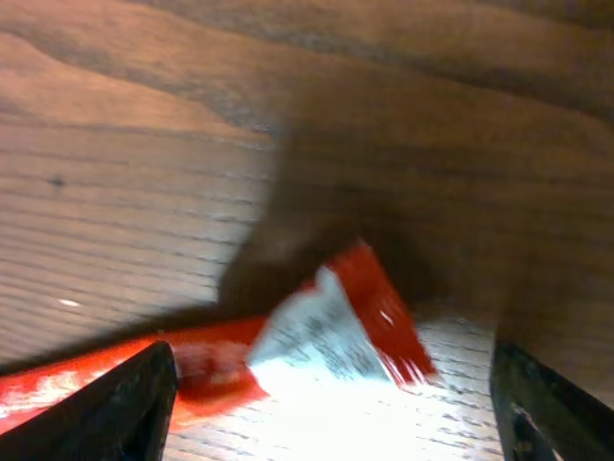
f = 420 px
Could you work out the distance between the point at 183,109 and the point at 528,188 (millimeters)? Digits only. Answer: 82
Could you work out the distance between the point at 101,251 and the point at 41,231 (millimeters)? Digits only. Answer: 20
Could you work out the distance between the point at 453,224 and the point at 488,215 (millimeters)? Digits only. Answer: 8
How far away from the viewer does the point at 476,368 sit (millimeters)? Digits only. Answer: 97
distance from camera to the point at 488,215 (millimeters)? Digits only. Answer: 89
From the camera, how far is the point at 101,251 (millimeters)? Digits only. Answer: 119
